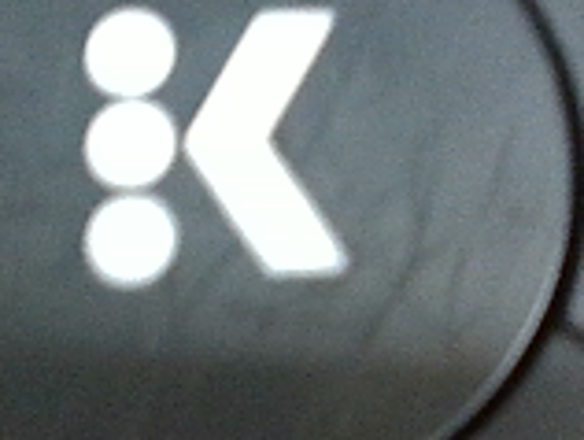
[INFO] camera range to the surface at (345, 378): 5.7 cm.
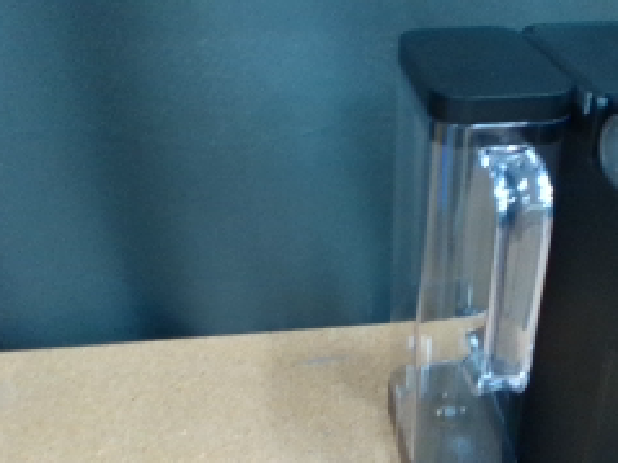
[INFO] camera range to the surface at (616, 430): 43.0 cm.
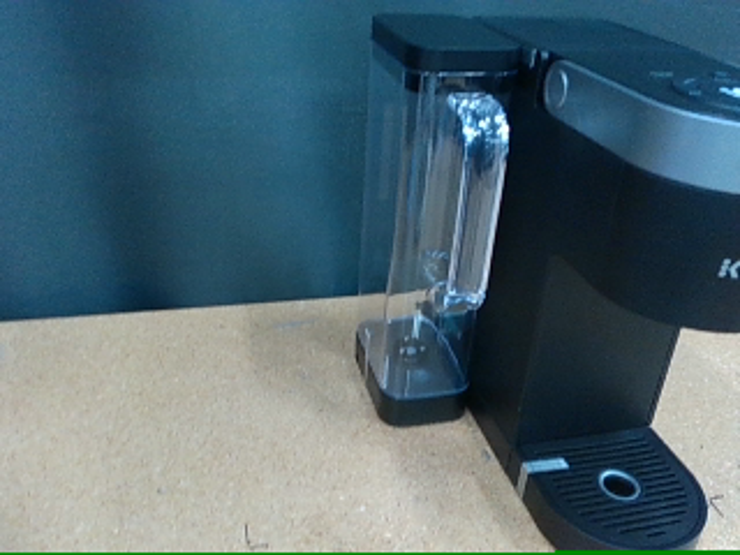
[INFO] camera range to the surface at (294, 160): 68.0 cm.
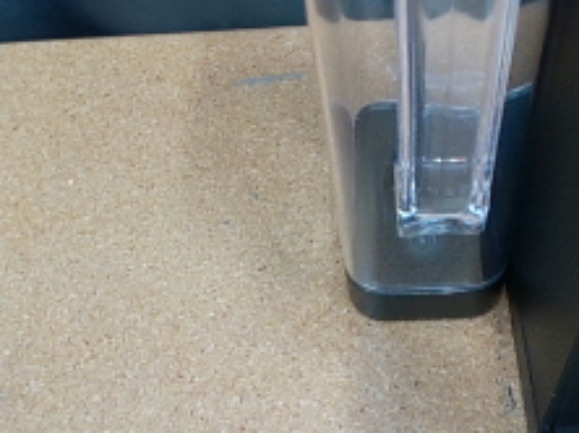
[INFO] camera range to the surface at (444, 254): 34.5 cm.
